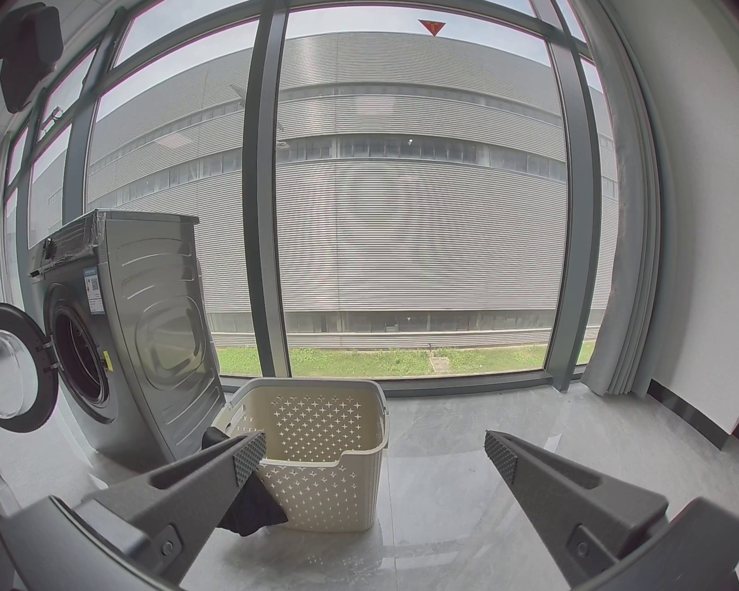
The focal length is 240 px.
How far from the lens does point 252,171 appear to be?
78.4 centimetres

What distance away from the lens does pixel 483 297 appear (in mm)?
1033

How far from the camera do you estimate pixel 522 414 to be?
0.867 metres

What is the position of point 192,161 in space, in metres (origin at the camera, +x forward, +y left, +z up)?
(0.872, 0.827, 0.652)

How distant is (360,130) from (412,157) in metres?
0.241

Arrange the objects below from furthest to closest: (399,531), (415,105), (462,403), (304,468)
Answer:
1. (462,403)
2. (415,105)
3. (399,531)
4. (304,468)

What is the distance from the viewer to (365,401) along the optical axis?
59.5 cm

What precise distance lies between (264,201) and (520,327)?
4.317ft

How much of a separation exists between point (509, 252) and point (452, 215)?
327 millimetres

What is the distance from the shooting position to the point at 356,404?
0.605 metres

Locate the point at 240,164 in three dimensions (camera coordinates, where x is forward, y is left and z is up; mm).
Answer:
(887, 557, 584)

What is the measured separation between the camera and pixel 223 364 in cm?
110.2

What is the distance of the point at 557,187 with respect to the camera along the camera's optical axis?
3.027 feet

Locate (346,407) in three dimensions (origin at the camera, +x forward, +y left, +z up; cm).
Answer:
(61.0, 6.5, -31.1)

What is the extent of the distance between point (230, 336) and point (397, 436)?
89.5cm

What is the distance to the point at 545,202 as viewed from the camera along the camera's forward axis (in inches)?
37.04

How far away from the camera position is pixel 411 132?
2.838ft

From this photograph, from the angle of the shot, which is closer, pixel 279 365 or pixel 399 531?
pixel 399 531

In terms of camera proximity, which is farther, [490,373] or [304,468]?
[490,373]

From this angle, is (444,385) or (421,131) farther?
(444,385)

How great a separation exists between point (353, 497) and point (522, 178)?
1332mm

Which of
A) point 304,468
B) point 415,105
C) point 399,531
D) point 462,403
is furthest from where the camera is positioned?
point 462,403

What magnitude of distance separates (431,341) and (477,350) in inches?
10.00
